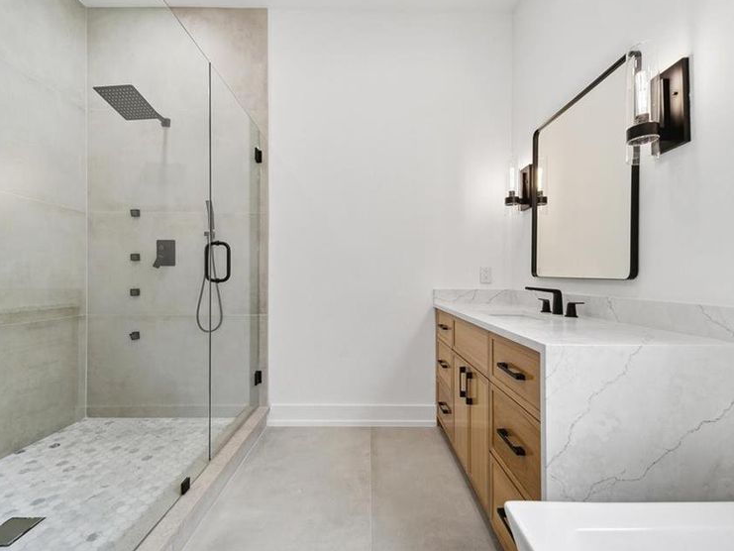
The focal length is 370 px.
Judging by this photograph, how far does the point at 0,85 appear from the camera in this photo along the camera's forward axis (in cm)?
114

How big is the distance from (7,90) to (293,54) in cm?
184

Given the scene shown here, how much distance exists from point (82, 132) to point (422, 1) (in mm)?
2251

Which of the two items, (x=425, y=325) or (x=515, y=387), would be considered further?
(x=425, y=325)

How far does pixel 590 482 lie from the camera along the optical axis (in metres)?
0.95

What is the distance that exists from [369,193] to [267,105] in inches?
37.2

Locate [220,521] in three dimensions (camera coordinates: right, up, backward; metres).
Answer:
(-0.61, -1.03, -1.53)

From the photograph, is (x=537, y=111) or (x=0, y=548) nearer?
(x=0, y=548)

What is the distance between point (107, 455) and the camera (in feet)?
4.41

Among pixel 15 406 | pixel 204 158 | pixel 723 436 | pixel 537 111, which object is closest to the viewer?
pixel 723 436

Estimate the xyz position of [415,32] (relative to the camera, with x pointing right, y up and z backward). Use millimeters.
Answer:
(339, 1712, -2624)

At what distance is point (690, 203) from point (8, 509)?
2296 millimetres

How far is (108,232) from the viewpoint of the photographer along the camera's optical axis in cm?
147

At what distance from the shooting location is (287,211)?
8.54 feet

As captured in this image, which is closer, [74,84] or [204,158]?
[74,84]

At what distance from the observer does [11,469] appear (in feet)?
3.91

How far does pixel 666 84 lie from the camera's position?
4.17 ft

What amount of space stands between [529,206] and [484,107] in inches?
32.1

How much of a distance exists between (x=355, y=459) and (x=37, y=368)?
1540 mm

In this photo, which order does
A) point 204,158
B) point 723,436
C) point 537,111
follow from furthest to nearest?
1. point 537,111
2. point 204,158
3. point 723,436

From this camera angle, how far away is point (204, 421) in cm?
184

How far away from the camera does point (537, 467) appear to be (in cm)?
102

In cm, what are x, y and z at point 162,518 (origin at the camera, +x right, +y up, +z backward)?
(-77, -92, -138)
